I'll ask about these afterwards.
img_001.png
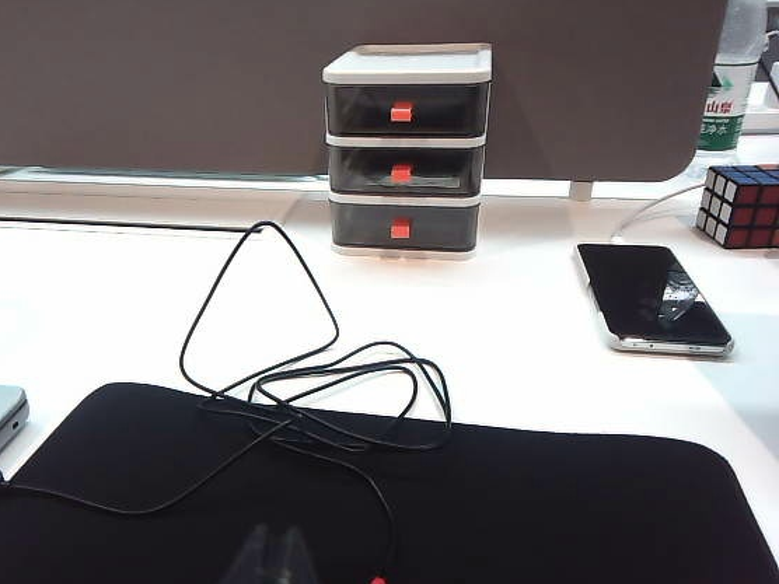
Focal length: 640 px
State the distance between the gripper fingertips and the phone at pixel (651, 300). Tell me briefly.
Close to 0.430 m.
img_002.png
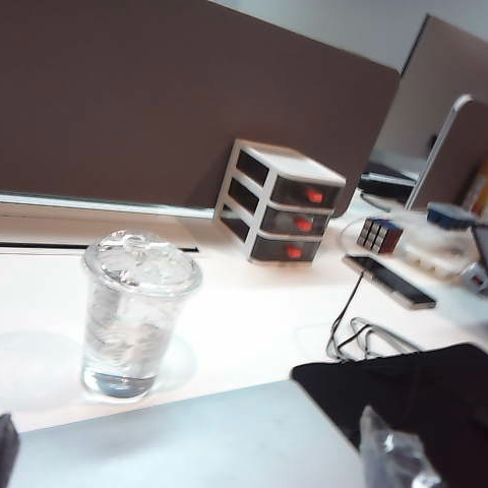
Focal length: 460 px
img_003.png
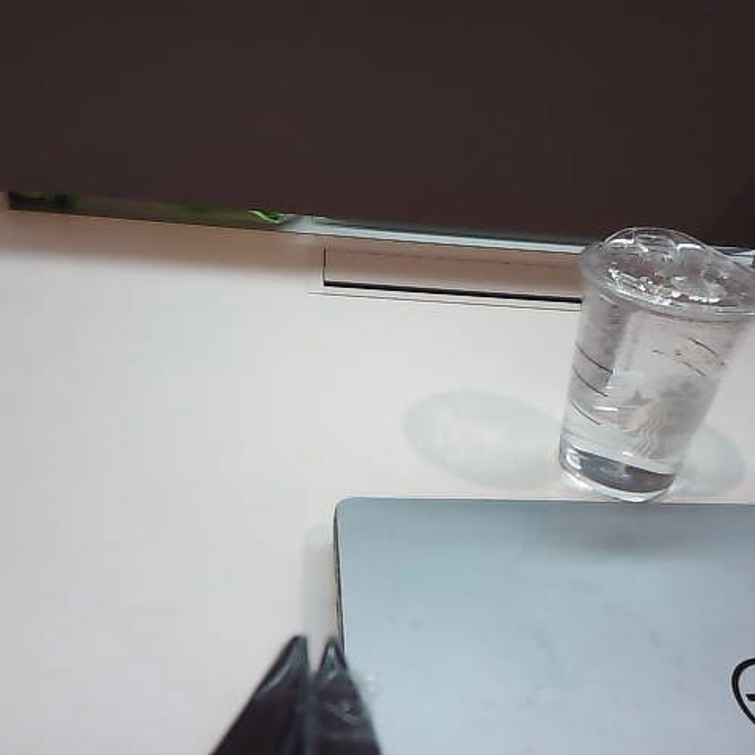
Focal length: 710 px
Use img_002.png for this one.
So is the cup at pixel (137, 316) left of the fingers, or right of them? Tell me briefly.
I'm going with left.
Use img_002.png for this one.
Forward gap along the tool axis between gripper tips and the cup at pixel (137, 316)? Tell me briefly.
The cup at pixel (137, 316) is 0.211 m ahead.
